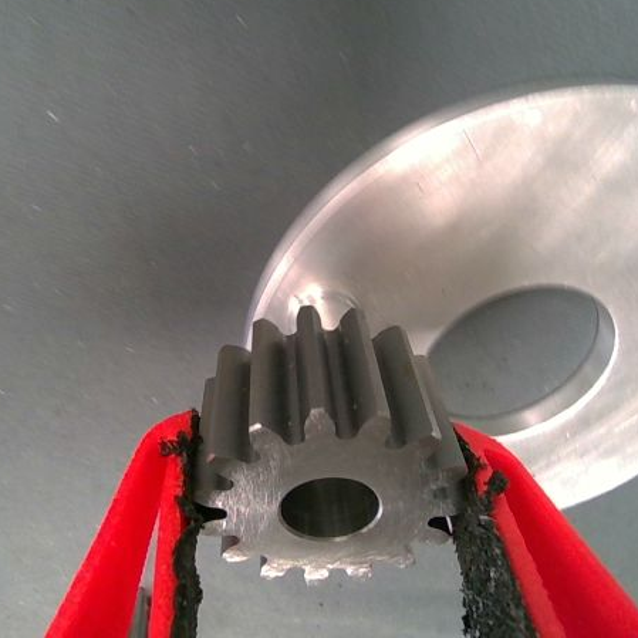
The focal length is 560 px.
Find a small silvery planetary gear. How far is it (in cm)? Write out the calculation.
Location: (331, 459)
Edges: (204, 438), (460, 454)
Size in pixels = sqrt((460 - 204)^2 + (454 - 438)^2) = 256 px
True size ≈ 3.6 cm
Depth = focal length * true size / size in pixels = 560 * 3.6 / 256 = 7.9 cm
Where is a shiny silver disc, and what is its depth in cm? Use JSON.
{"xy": [577, 189], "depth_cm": 11.3}
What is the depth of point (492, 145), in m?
0.106
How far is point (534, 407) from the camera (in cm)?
15.5
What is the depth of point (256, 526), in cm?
8.3
